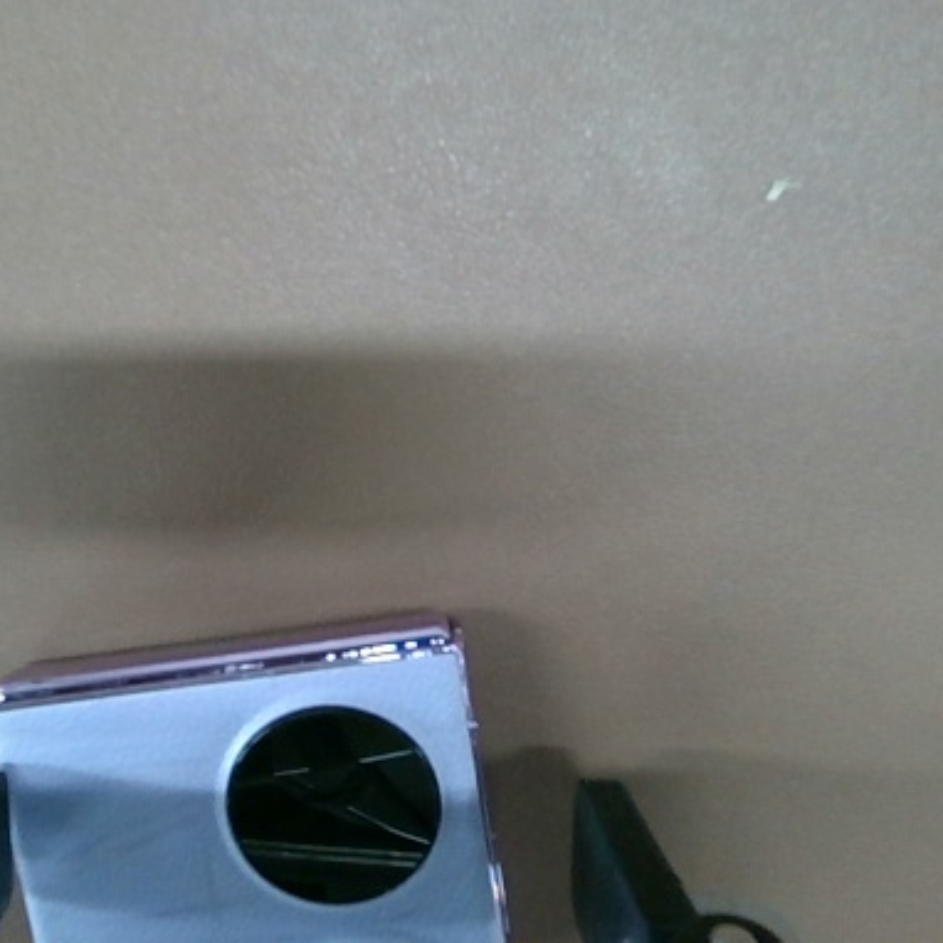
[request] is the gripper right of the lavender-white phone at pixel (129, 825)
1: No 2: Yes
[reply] 2
